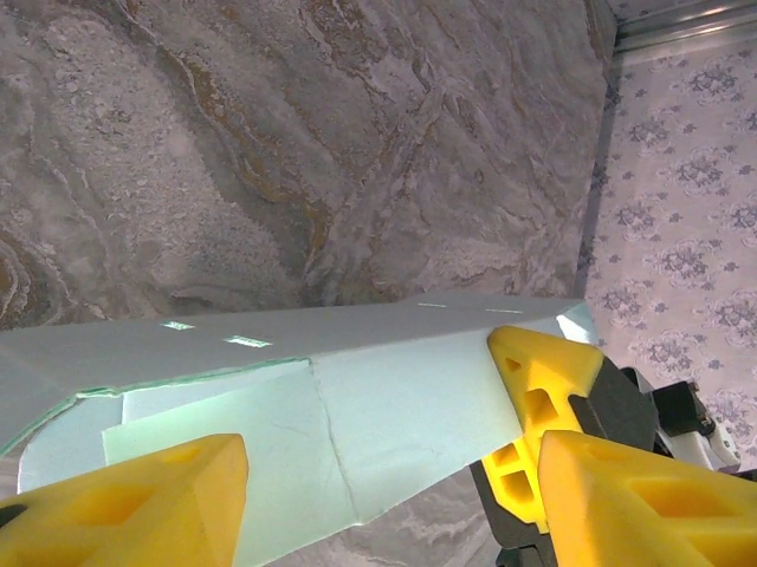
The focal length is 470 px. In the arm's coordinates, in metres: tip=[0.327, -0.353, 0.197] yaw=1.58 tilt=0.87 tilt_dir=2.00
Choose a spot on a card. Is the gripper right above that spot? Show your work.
Card: at (390, 403)
Going straight down, the gripper lands at: (330, 430)
Gap right in the image ≈ 0.021 m
Gap up in the image ≈ 0.001 m
Image right, in the arm's axes = (cos(yaw), sin(yaw)) = (cos(1.58), sin(1.58)) = (-0.009, 1.000)
Image up, in the arm's axes = (-sin(yaw), cos(yaw)) = (-1.000, -0.009)
Move = gap right × image right + gap up × image up = 0.021 × (-0.009, 1.000) + 0.001 × (-1.000, -0.009) = (-0.001, 0.021) m
New position = tip + move = (0.327, -0.353) + (-0.001, 0.021) = (0.326, -0.332) m
Length of the move = √((-0.001)² + 0.021²) = 0.021 m
Lined up (within 0.02 m)? 0.021 ≥ 0.02, so no
